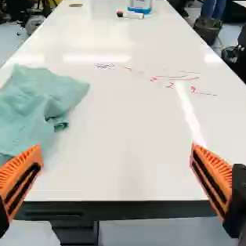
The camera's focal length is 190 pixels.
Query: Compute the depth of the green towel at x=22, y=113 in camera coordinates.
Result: 29.8 centimetres
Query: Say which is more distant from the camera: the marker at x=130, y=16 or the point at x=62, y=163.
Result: The marker at x=130, y=16
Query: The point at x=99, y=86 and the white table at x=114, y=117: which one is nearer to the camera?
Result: The white table at x=114, y=117
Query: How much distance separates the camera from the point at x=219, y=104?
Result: 37.3 centimetres
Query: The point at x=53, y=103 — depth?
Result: 30.1 centimetres
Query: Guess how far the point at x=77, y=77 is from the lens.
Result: 43.0 centimetres
